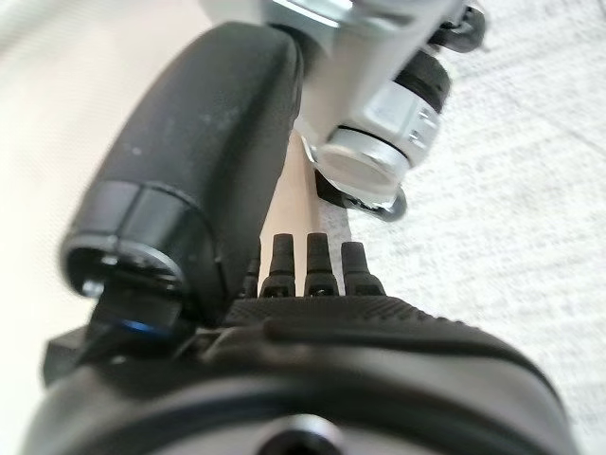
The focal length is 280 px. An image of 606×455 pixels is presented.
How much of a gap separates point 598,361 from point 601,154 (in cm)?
34.1

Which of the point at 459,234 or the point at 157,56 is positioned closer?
the point at 157,56

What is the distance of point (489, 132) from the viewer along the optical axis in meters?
0.500

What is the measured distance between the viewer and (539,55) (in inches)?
18.80

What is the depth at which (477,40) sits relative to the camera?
49.2 cm

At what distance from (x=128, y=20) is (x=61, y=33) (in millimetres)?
68

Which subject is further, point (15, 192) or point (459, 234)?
point (459, 234)

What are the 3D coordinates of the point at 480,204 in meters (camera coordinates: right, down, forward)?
(0.353, -0.038, 0.504)

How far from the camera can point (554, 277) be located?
1.552 ft

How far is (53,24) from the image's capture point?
283 millimetres

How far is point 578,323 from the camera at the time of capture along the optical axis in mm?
464

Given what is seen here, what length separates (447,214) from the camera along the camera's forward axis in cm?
52.0

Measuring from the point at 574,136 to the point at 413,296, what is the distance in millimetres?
371

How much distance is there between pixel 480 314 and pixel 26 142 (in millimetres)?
680

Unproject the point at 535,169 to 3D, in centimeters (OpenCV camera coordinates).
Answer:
(43.0, -9.6, 48.0)

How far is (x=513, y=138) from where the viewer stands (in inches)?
19.26

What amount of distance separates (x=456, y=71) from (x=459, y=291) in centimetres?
39.7

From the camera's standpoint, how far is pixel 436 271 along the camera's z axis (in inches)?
20.71

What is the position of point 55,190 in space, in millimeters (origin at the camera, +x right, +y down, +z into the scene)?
(-209, -33, 266)

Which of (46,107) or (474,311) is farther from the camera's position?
(474,311)

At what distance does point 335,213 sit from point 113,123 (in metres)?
0.411
